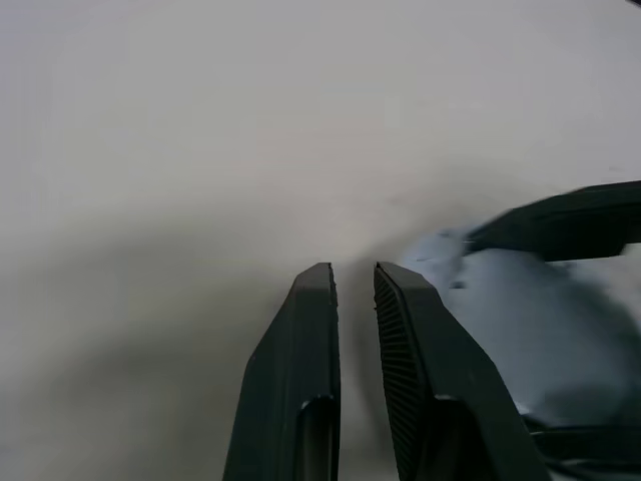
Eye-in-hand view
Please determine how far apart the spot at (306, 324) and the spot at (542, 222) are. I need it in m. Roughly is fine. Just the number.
0.10
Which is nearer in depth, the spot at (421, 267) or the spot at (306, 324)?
spot at (306, 324)
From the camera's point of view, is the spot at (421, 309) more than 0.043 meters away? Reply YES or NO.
YES.
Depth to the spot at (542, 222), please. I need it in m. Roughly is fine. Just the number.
0.13
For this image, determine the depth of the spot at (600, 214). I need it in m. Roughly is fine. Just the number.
0.13
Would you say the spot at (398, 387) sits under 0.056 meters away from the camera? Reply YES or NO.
NO.
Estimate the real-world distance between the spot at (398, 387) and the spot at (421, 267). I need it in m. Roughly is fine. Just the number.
0.07
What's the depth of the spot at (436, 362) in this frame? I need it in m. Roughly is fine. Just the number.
0.06
